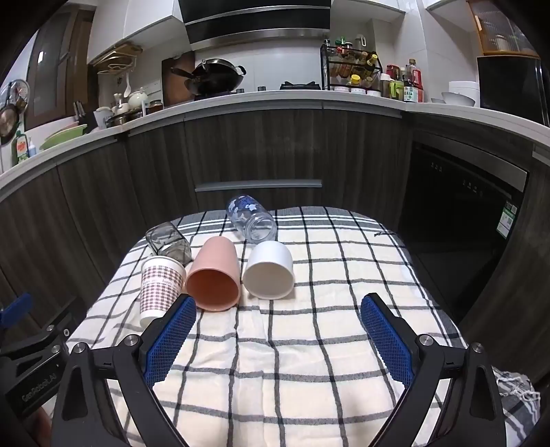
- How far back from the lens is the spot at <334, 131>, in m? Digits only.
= 0.761
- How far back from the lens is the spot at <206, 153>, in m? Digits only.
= 0.840
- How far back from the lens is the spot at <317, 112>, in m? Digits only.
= 0.724
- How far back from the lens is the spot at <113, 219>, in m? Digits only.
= 0.793
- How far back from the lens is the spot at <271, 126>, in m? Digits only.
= 0.769
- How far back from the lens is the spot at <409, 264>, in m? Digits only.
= 0.325
